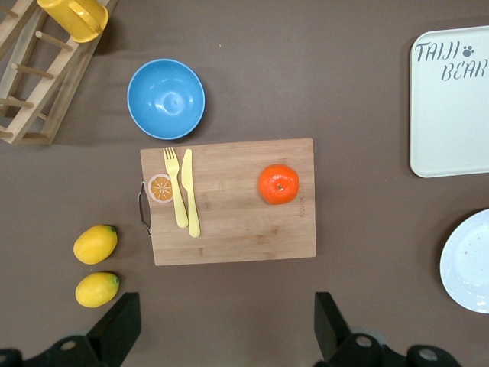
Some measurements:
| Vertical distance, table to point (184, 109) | 1.6 cm. |
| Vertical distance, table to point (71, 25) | 9.1 cm. |
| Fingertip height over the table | 43.2 cm. |
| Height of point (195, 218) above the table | 1.7 cm. |
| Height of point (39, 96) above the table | 7.5 cm. |
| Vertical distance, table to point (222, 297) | 0.0 cm. |
